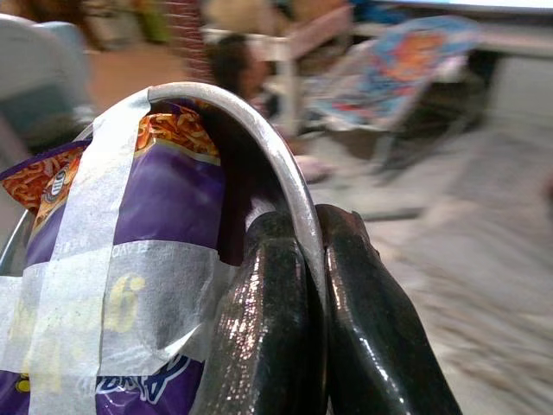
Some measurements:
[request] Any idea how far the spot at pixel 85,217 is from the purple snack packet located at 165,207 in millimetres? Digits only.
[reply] 28
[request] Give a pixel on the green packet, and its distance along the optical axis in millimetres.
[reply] Not in the image
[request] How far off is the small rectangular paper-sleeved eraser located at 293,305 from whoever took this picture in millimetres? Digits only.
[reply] No small rectangular paper-sleeved eraser in this image
